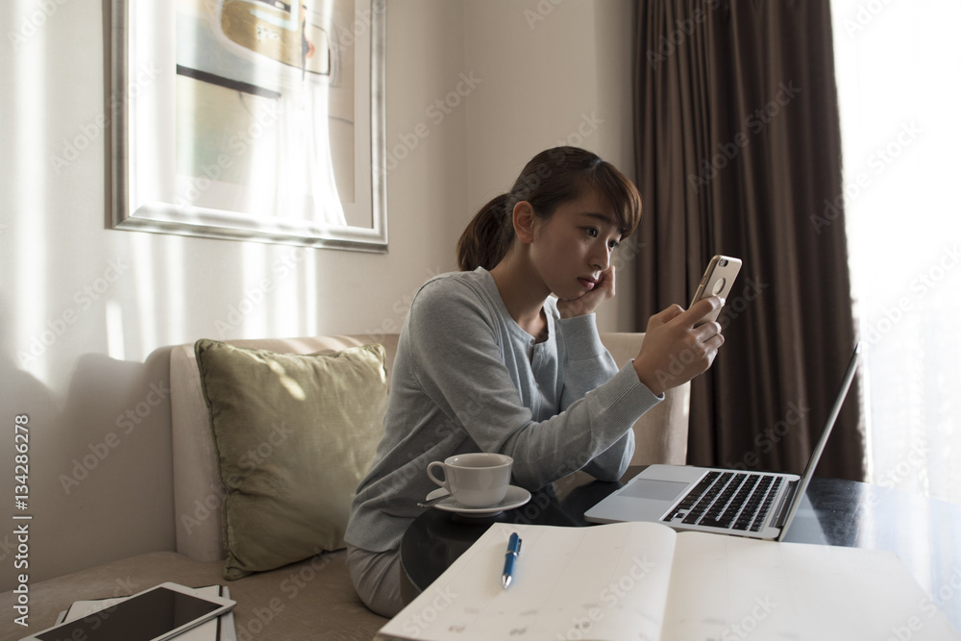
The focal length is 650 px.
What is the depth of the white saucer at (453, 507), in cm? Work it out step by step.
Edge pixels: (425, 500), (531, 496)
True size across the view ≈ 13.3 cm
Apparent size = sqrt((531 - 425)^2 + (500 - 496)^2) = 106 px
Depth = focal length * true size / apparent size = 650 * 13.3 / 106 = 81.6 cm
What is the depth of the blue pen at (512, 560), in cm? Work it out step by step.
Edge pixels: (517, 533), (504, 589)
True size across the view ≈ 5.1 cm
Apparent size = sqrt((517 - 504)^2 + (589 - 533)^2) = 57 px
Depth = focal length * true size / apparent size = 650 * 5.1 / 57 = 58.2 cm
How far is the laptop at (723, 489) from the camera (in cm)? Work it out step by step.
Edge pixels: (585, 519), (860, 357)
True size across the view ≈ 41.3 cm
Apparent size = sqrt((860 - 585)^2 + (519 - 357)^2) = 319 px
Depth = focal length * true size / apparent size = 650 * 41.3 / 319 = 84.2 cm
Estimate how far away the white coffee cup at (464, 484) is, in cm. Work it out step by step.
Edge pixels: (426, 472), (511, 472)
True size across the view ≈ 10.5 cm
Apparent size = 511 - 426 = 85 px
Depth = focal length * true size / apparent size = 650 * 10.5 / 85 = 80.3 cm
